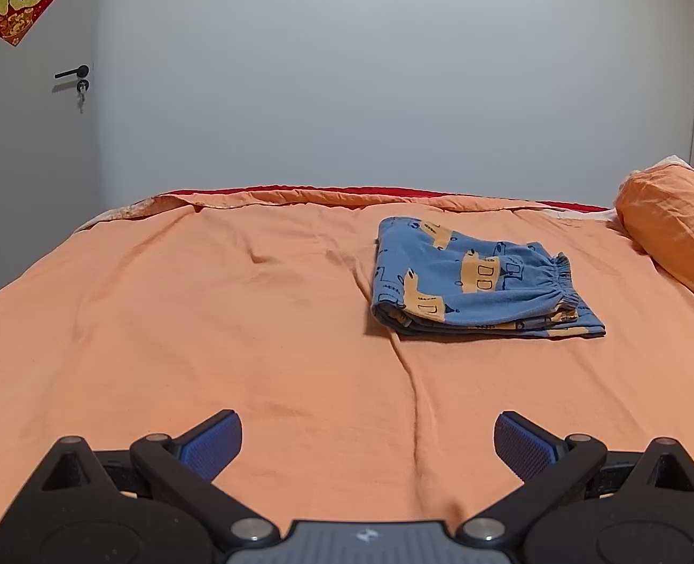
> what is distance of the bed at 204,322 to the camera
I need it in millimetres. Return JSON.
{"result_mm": 341}
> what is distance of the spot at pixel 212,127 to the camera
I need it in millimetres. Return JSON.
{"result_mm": 1479}
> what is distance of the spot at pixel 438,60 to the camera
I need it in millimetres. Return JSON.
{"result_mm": 1430}
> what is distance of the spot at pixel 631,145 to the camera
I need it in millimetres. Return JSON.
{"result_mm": 1621}
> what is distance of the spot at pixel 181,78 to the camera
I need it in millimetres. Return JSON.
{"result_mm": 1379}
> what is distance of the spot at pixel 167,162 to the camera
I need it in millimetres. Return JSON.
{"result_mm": 1519}
